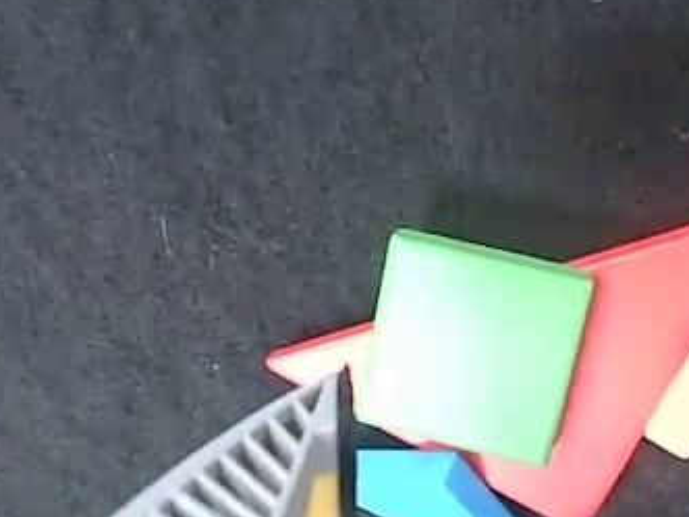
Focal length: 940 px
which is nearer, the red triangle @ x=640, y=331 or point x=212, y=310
red triangle @ x=640, y=331

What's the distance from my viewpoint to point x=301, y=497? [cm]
10.8

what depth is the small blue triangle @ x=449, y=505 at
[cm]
16.8

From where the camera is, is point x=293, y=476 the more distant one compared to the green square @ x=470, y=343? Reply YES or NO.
NO.

